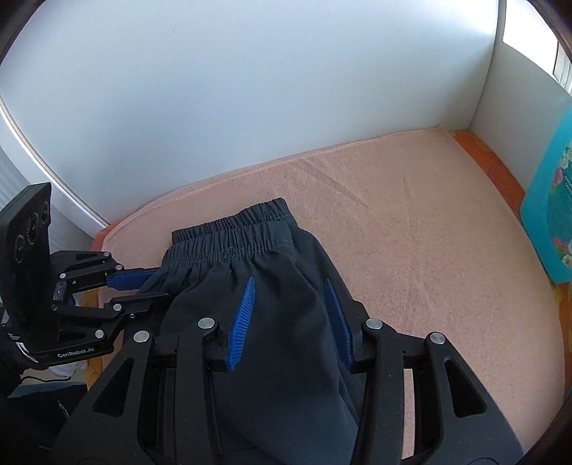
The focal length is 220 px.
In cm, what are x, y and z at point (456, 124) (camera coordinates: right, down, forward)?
(28.6, -17.3, 26.0)

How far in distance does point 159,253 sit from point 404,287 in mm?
241

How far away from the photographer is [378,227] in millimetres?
192

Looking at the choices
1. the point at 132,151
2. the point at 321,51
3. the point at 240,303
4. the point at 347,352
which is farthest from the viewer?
the point at 132,151

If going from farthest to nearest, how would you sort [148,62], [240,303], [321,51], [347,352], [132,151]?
1. [132,151]
2. [321,51]
3. [148,62]
4. [240,303]
5. [347,352]

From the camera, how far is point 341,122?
9.42 inches

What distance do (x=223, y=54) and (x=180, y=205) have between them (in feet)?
0.58

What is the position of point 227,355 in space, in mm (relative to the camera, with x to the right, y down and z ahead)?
(-20, 44, 65)

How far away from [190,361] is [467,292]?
0.20 m

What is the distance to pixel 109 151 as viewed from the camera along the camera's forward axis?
0.18 meters

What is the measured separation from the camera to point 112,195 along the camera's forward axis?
0.748 ft

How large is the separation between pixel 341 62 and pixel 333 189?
137 mm

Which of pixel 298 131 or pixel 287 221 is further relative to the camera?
pixel 298 131

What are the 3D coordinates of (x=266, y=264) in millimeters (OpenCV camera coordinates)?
(-14, 27, 164)

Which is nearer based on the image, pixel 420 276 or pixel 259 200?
pixel 420 276

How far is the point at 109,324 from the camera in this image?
0.11 m

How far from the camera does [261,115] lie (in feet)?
0.70

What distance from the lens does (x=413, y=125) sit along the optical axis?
25.5 cm

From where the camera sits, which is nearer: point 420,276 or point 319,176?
point 420,276

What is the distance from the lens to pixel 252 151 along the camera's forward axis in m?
0.25

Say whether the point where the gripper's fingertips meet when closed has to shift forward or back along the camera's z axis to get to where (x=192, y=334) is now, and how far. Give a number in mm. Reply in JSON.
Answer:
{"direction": "back", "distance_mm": 56}

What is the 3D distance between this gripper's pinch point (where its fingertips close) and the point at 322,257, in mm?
57

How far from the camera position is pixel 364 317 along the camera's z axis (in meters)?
0.08

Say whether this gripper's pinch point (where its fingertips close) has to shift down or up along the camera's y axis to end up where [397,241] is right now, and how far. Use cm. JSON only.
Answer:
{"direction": "up", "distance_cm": 2.4}

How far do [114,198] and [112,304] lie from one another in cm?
17.7

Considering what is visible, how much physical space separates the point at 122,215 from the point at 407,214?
1.198ft

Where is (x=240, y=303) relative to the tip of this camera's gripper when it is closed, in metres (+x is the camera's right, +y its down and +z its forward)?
(-0.021, -0.003, -0.037)
